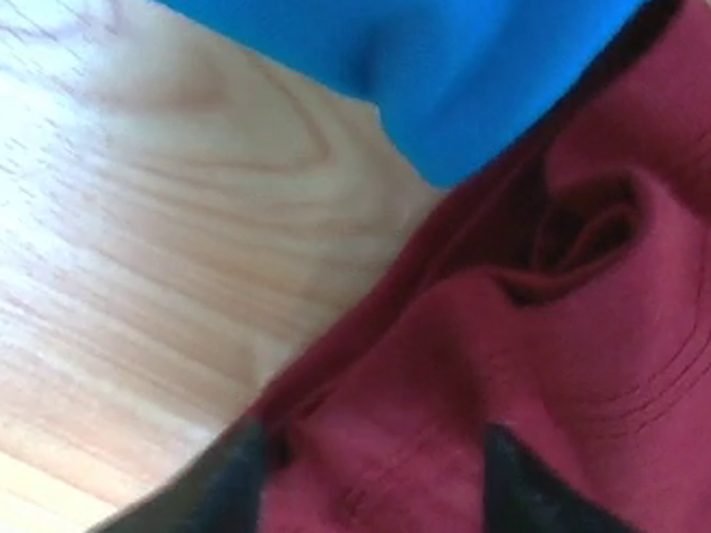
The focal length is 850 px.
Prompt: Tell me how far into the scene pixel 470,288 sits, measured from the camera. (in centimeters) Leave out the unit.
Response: 13.8

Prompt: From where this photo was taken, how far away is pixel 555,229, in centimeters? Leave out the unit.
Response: 13.8

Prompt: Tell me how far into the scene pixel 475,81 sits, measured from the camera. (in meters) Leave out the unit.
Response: 0.093

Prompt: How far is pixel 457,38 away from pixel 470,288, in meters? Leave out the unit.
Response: 0.058

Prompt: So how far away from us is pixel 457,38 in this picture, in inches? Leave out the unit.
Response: 3.5

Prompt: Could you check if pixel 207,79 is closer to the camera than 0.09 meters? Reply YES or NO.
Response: NO.

